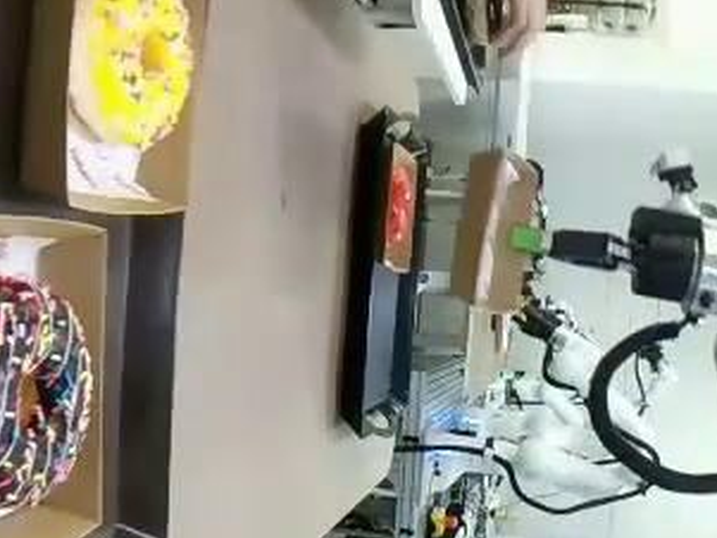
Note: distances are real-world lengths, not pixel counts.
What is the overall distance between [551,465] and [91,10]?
248.8cm

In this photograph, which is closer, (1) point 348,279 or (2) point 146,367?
(2) point 146,367

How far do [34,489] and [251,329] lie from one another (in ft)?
1.196

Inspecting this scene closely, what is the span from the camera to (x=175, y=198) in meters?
0.481

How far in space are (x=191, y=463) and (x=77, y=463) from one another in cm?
20.1

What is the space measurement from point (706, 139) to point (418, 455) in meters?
2.840

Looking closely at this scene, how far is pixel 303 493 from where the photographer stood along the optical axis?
840mm

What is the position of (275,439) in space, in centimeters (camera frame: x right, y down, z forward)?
(-7.5, 14.9, 75.2)

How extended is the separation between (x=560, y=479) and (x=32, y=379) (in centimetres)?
250.5

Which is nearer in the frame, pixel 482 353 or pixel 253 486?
pixel 253 486

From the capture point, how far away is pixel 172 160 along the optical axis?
48.0 centimetres

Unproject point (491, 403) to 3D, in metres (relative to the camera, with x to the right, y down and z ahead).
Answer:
(0.505, 0.508, 3.219)

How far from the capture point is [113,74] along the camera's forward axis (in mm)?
390

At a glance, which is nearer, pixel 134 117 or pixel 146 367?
pixel 134 117

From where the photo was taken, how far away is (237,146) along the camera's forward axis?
637mm

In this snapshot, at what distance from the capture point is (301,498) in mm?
829

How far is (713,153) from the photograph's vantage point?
14.729 ft

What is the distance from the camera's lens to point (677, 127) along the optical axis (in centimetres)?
451.6

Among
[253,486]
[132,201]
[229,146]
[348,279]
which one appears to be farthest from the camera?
[348,279]

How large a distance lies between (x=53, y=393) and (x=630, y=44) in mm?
4643

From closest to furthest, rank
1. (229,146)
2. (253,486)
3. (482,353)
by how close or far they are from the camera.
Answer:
1. (229,146)
2. (253,486)
3. (482,353)

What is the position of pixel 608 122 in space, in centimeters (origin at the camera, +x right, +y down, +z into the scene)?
(135.6, -82.9, 457.6)

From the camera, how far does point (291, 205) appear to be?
2.500 feet
